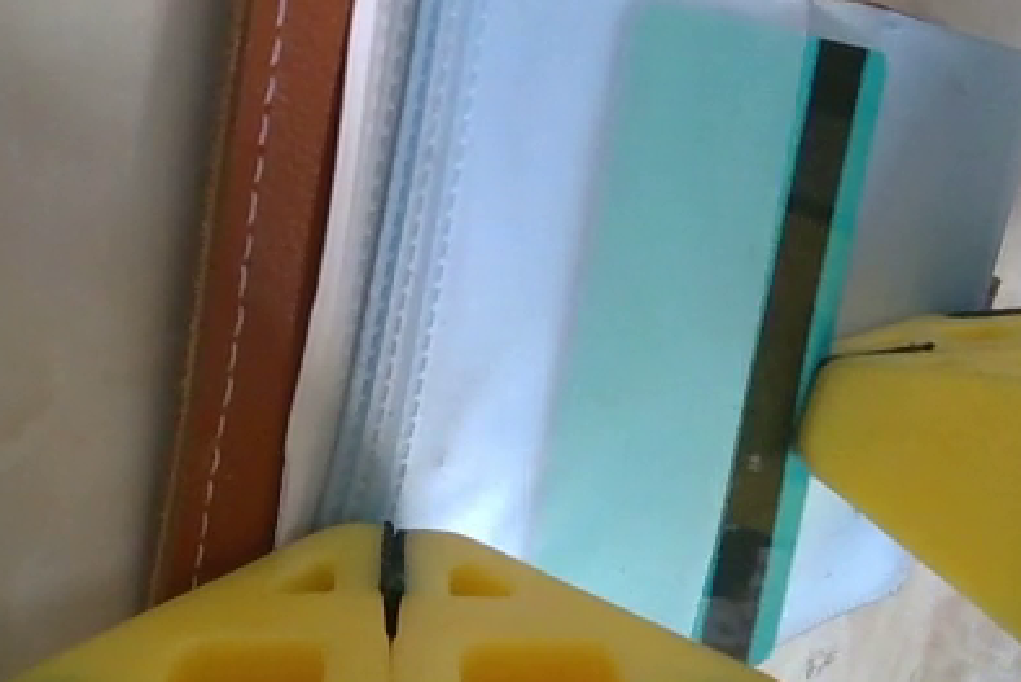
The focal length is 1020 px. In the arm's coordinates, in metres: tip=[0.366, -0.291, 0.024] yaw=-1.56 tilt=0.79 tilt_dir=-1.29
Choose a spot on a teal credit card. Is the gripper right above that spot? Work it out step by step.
Teal credit card: at (721, 221)
Where the gripper would land: (331, 544)
Error right in the image ≈ 0.046 m
Error up in the image ≈ 0.026 m
Image right, in the arm's axes = (cos(yaw), sin(yaw)) = (cos(-1.56), sin(-1.56)) = (0.011, -1.000)
Image up, in the arm's axes = (-sin(yaw), cos(yaw)) = (1.000, 0.011)
Move = error right * image right + error up * image up = 0.046 * (0.011, -1.000) + 0.026 * (1.000, 0.011) = (0.027, -0.046) m
Target = tip + move = (0.366, -0.291) + (0.027, -0.046) = (0.393, -0.337) m
Length of the move = sqrt(0.027^2 + (-0.046)^2) = 0.053 m
Lined up (within 0.02 m)? 0.053 >= 0.02, so no
